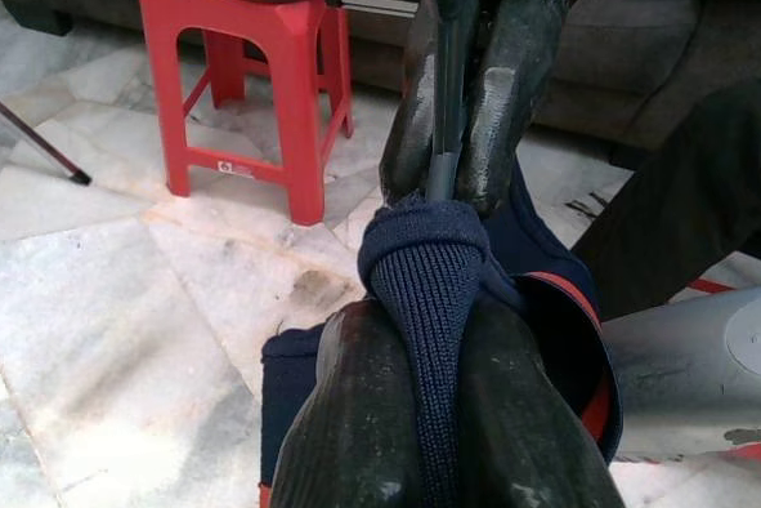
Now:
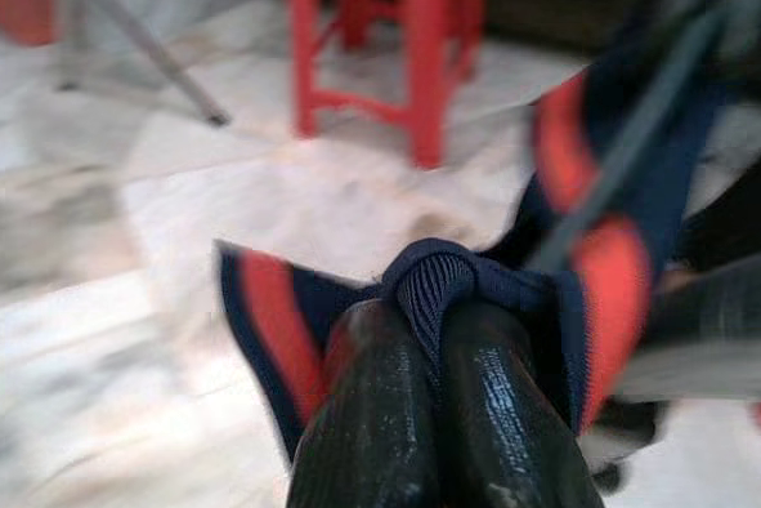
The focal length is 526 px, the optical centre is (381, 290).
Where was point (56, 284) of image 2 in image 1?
out of view
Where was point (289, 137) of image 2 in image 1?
[161, 195]
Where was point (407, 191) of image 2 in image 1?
[288, 248]
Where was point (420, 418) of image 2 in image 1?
on the gripper
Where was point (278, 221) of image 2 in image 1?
[151, 285]
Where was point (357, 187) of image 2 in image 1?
[236, 245]
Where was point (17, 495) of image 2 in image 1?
out of view
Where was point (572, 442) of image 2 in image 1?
on the gripper
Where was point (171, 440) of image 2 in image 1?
out of view
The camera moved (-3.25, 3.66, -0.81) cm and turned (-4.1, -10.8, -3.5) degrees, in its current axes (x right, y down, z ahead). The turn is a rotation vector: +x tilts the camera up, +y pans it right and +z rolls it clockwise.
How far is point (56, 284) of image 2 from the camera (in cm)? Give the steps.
Same point in image 1: out of view, so can't triangulate
Estimated depth: about 101.1 cm
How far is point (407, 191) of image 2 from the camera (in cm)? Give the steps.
Same point in image 1: (288, 248)
Lens distortion: small
Corrected for the turn = (288, 248) rotated by (4.1, 10.8, 3.5) degrees = (392, 208)
Parallax in y = 208 - 191 = 17 px
Pixels from centre = 208 - 290 = -82 px
Depth = (focal length * move down - pixels from centre * move ahead) / parallax = (526 * 3.66 - (-82) * (-0.81)) / 17 = (1925.16 - 66.42) / 17 = 1858.74 / 17 = 109.3 cm
